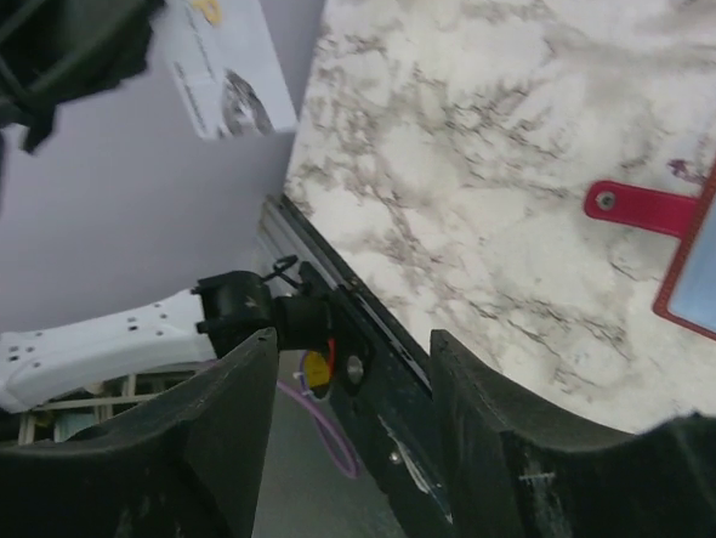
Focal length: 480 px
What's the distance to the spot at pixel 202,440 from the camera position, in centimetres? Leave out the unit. 8.3
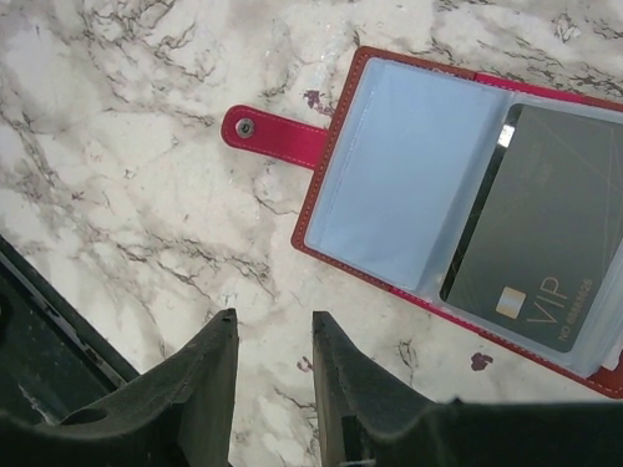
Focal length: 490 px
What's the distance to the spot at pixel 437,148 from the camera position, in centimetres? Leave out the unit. 21.4
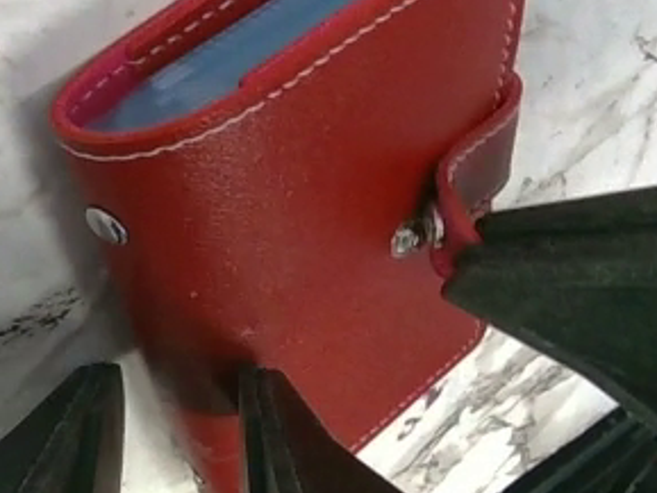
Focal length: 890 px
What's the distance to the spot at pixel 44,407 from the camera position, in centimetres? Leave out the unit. 11.4
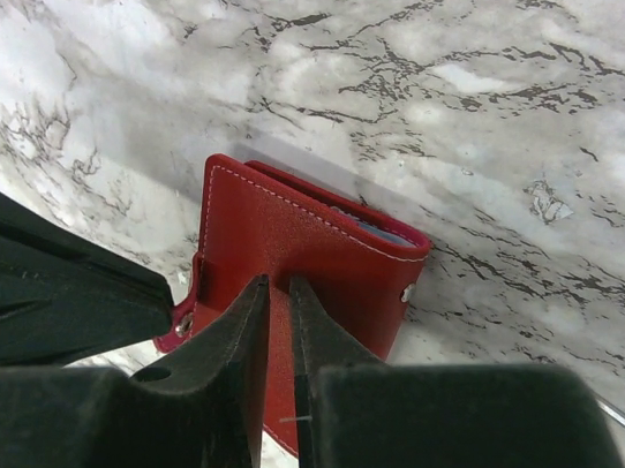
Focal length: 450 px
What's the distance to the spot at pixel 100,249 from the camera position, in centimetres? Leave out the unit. 13.6
